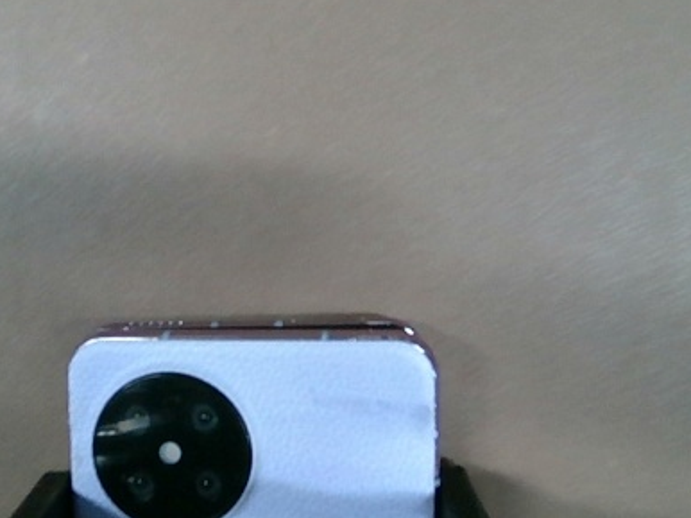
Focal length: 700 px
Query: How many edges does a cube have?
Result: Twelve
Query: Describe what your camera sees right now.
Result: A pale, textured object that looks like the back of a phone is at the bottom of the view, with a large round black camera module on it. Black parts, likely the gripper's fingers, show on either side of it. Behind it is a plain greyish-brown surface with soft shadows.
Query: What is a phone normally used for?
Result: Calls, messages and taking photos
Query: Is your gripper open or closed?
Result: It looks partly open, with its fingers apart on either side of an object.
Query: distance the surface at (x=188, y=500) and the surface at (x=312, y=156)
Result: ~7.4 cm
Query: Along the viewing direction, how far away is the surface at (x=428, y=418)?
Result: Around 13.4 cm.
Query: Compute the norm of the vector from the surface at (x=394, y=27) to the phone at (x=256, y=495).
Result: roughly 9.9 cm
